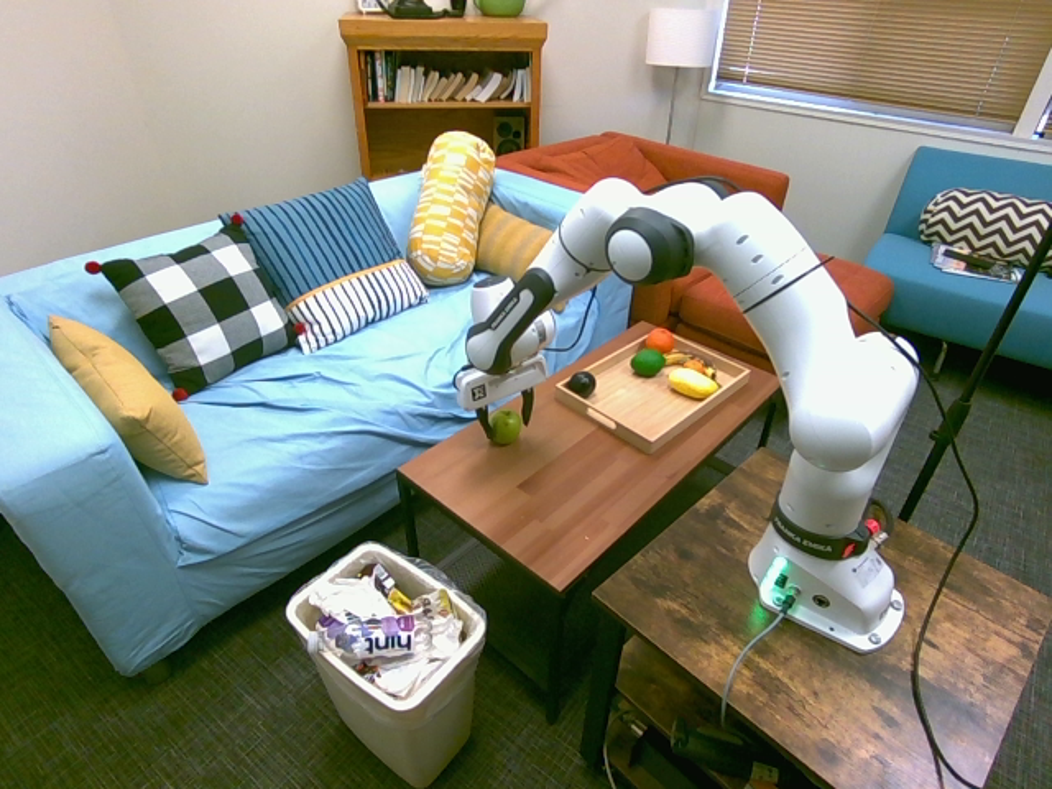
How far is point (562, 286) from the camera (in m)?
1.02
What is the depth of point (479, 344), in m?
1.14
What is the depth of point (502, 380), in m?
1.33
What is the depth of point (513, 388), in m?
1.35
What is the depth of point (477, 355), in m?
1.15
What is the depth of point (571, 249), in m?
0.99
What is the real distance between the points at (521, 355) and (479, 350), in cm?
7.9
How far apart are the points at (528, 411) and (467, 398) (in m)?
0.16
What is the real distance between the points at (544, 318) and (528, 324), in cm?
13.1
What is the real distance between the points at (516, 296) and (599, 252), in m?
0.16
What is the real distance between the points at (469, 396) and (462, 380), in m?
0.04
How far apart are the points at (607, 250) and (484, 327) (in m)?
0.27
